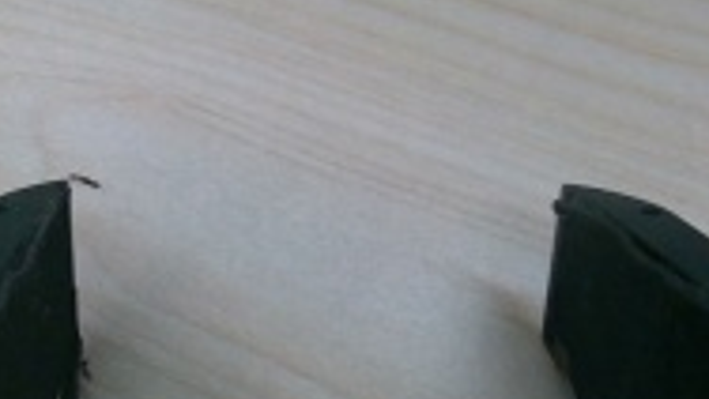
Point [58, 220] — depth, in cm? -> The camera is 8.2 cm from point [58, 220].
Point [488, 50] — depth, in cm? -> The camera is 14.5 cm from point [488, 50].
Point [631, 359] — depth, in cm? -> The camera is 8.4 cm from point [631, 359].
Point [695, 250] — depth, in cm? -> The camera is 8.1 cm from point [695, 250].
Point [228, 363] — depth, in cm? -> The camera is 11.2 cm from point [228, 363].
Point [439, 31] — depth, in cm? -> The camera is 14.6 cm from point [439, 31].
